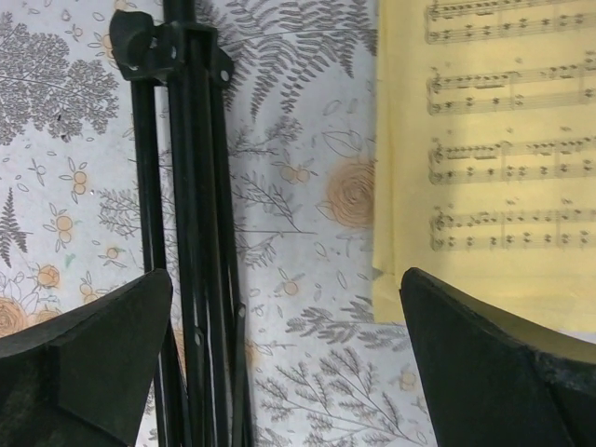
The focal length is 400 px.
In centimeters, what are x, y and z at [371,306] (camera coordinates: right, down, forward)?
(4.8, 5.5, 26.7)

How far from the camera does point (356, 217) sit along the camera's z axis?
261mm

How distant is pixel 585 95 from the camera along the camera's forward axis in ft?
0.763

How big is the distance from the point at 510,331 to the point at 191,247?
17.1 centimetres

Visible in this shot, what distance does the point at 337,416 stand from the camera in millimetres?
280

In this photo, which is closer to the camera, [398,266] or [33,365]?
[33,365]

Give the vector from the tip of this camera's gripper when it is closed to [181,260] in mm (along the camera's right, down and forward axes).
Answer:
(-61, 1, 76)

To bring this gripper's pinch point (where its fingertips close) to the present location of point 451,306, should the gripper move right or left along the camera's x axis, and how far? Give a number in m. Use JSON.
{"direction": "right", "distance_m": 0.044}

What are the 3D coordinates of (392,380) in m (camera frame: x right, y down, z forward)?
(0.064, 0.106, 0.272)

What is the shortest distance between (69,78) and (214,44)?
138 mm

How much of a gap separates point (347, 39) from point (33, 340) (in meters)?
0.233

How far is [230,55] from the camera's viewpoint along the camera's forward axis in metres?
0.259

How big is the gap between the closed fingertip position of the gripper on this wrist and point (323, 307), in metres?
0.130

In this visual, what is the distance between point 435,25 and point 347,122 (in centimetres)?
7.5

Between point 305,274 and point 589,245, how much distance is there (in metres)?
0.171

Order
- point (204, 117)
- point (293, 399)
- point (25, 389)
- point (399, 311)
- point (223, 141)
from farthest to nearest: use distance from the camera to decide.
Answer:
point (293, 399), point (399, 311), point (223, 141), point (204, 117), point (25, 389)

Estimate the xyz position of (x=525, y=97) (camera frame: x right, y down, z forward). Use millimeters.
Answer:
(133, -74, 238)

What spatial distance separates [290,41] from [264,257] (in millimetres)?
140

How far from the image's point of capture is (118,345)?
0.335 ft

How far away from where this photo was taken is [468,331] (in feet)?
0.310

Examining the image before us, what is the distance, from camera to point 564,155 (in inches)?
9.37

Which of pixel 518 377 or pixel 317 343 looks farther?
pixel 317 343

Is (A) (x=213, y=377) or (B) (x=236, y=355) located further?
(B) (x=236, y=355)

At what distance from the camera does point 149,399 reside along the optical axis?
29.2cm

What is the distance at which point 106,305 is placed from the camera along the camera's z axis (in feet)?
0.335

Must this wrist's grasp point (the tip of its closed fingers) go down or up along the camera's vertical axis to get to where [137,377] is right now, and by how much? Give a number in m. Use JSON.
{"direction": "down", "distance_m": 0.025}

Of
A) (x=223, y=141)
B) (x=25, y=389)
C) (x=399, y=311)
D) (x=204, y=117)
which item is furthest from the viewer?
(x=399, y=311)
